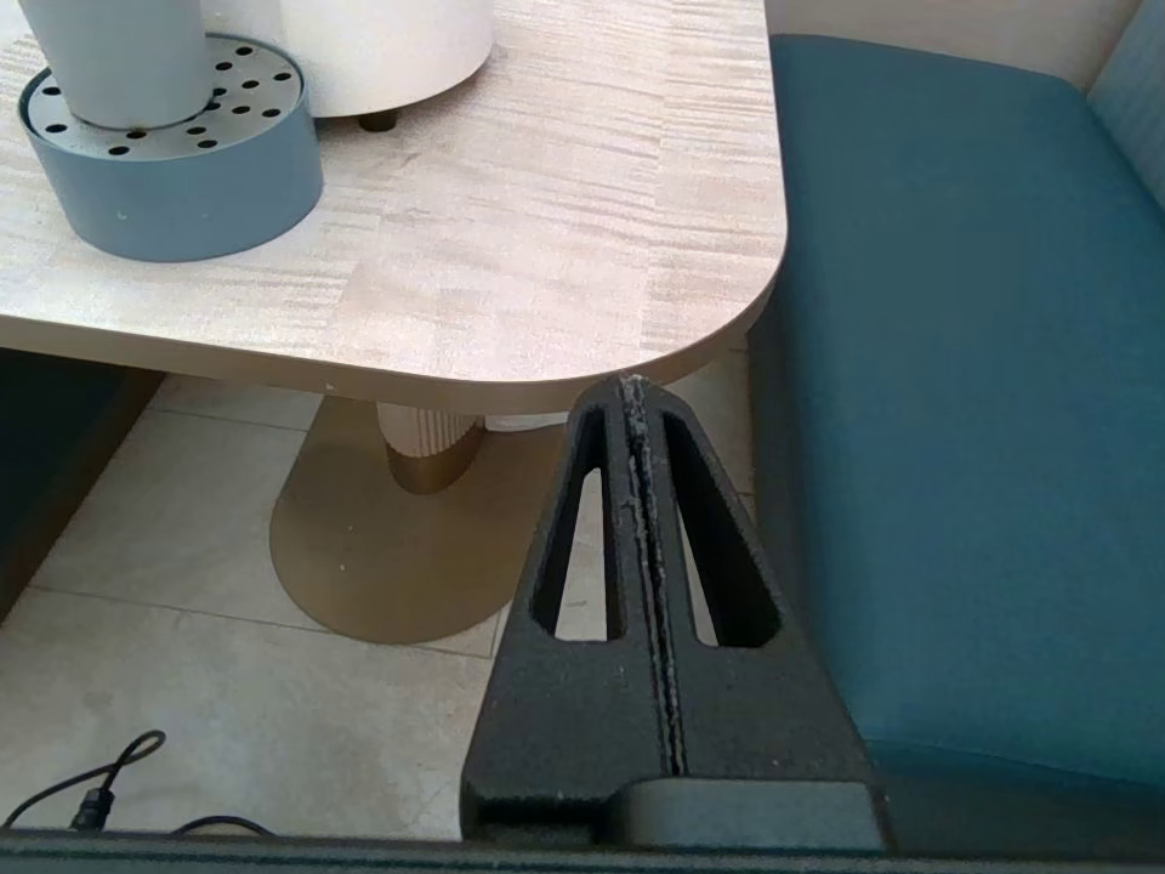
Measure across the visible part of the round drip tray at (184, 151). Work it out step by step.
Real size: about 12.0 cm
Endpoints: (50, 180), (313, 125)
Apparent size = sqrt((313 - 50)^2 + (180 - 125)^2) = 269 px
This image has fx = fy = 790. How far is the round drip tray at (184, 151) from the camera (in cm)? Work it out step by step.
Depth = focal length * real size / apparent size = 790 * 12.0 / 269 = 35.2 cm
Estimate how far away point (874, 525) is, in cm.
59.7
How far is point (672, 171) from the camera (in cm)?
47.1
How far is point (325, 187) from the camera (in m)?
0.441
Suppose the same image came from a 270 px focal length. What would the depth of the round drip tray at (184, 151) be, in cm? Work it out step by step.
Depth = focal length * real size / apparent size = 270 * 12.0 / 269 = 12.0 cm
